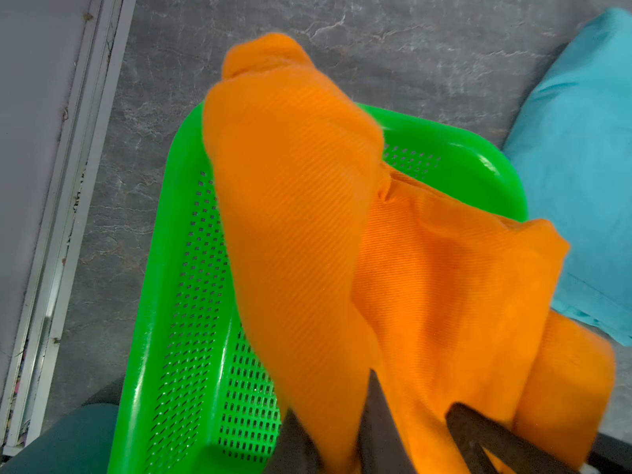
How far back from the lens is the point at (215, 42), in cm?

28.4 cm

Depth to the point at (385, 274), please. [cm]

15.5 cm

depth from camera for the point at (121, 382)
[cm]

28.6 cm

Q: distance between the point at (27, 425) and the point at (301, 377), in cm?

39.6 cm

